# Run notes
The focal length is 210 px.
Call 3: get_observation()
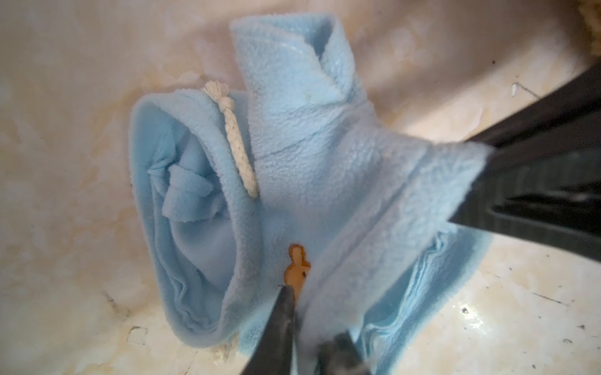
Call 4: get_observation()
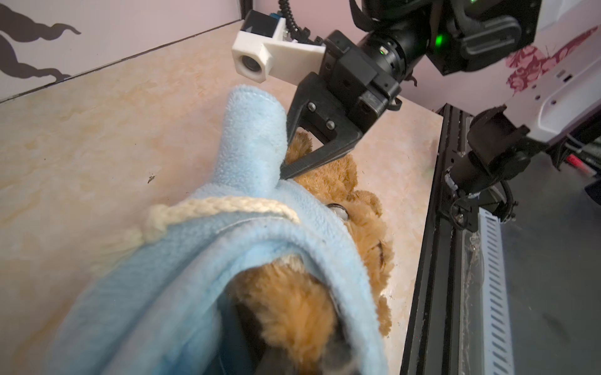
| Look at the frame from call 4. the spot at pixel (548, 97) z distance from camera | 24.8 cm |
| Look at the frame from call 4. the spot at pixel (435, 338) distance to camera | 26.8 cm |
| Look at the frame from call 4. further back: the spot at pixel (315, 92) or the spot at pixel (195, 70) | the spot at pixel (195, 70) |
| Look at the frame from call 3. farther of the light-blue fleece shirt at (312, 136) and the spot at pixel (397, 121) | the spot at pixel (397, 121) |
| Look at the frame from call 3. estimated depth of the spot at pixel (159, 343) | 14.2 cm |
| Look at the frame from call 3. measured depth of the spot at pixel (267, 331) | 6.7 cm |
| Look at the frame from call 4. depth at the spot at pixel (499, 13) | 16.5 cm |
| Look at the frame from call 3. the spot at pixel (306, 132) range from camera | 7.4 cm |
